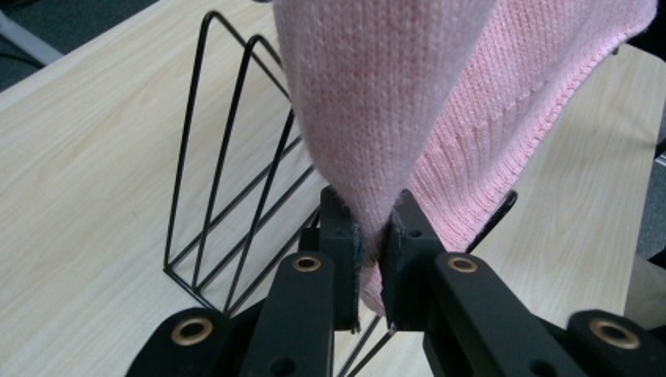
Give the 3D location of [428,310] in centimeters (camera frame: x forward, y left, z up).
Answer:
(8.1, -2.2, -2.9)

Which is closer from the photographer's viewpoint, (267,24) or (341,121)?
(341,121)

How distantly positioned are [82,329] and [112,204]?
101 millimetres

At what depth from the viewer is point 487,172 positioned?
135 mm

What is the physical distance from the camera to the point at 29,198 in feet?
0.957

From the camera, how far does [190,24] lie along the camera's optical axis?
413mm

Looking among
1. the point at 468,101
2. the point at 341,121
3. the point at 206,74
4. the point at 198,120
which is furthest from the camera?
the point at 206,74

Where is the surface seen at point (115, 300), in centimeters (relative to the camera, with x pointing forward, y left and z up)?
(26.0, 16.8, -8.6)

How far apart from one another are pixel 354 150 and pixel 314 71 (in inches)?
0.77

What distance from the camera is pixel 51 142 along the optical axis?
31.9 centimetres

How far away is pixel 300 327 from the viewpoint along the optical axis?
5.5 centimetres

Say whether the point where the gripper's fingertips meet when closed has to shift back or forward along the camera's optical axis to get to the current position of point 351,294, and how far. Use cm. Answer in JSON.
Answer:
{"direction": "back", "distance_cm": 3.1}

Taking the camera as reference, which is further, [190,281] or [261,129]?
[261,129]

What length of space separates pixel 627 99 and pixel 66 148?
637 mm

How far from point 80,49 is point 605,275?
584 mm

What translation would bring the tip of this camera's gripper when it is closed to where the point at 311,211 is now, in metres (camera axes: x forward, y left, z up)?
(0.199, 0.029, -0.013)

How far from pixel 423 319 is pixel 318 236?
3.3 cm

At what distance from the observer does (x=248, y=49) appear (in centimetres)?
15.2

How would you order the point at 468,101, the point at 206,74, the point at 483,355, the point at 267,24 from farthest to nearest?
the point at 267,24, the point at 206,74, the point at 468,101, the point at 483,355

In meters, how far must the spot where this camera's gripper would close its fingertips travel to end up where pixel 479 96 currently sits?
0.063

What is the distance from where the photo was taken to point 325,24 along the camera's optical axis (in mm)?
65

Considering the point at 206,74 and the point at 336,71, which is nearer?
the point at 336,71

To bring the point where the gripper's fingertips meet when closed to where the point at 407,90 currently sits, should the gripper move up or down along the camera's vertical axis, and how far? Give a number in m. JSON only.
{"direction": "up", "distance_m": 0.028}

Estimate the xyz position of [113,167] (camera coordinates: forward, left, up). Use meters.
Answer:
(0.314, 0.203, 0.020)

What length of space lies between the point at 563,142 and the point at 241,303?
38.1cm

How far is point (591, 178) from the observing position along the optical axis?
36.3cm

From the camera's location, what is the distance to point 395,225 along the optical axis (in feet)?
0.285
